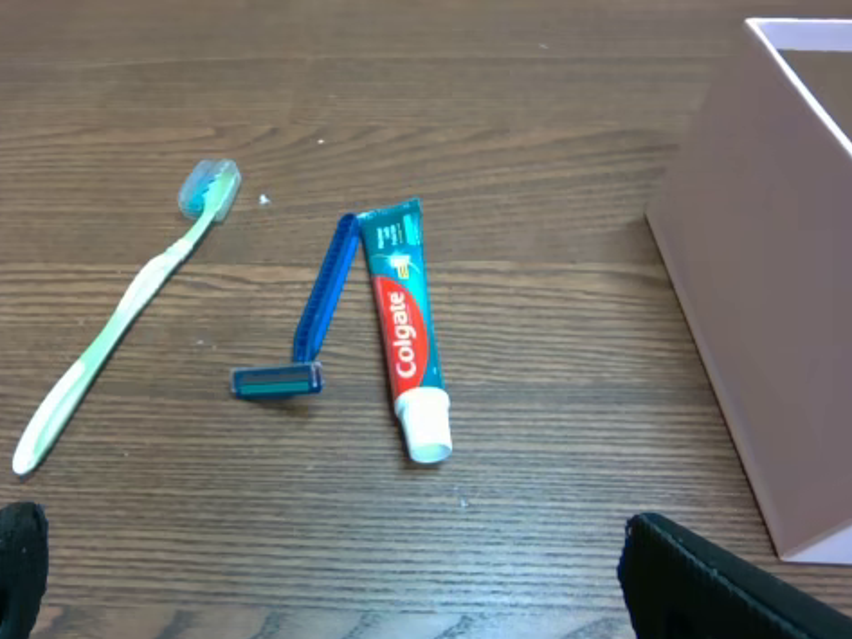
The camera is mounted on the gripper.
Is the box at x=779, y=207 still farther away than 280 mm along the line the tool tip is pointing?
no

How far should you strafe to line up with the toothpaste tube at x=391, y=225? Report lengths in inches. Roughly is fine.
right: 1 in

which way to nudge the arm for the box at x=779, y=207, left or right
right

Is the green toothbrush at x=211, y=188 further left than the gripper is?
yes

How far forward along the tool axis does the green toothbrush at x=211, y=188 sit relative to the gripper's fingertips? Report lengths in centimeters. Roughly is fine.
~24 cm

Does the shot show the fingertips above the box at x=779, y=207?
no

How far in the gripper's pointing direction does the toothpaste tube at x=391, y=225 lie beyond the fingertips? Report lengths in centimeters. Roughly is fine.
~22 cm

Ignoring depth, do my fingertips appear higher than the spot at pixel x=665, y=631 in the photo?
yes

